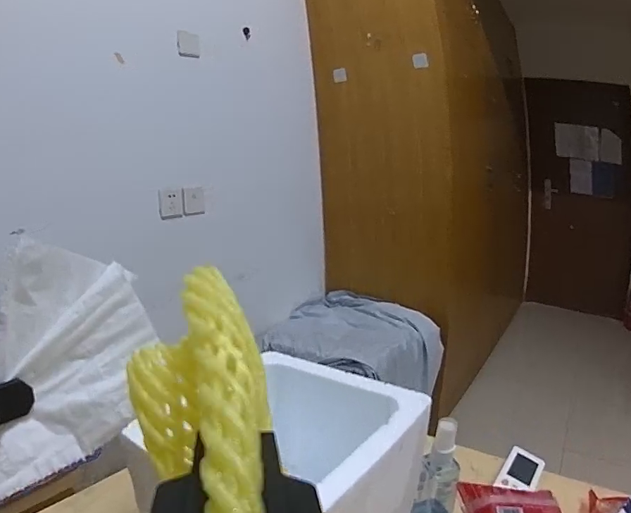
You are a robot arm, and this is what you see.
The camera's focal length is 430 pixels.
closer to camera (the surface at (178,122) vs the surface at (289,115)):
surface at (178,122)
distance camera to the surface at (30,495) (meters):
0.38
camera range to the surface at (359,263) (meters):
1.85
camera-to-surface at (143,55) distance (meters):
1.12
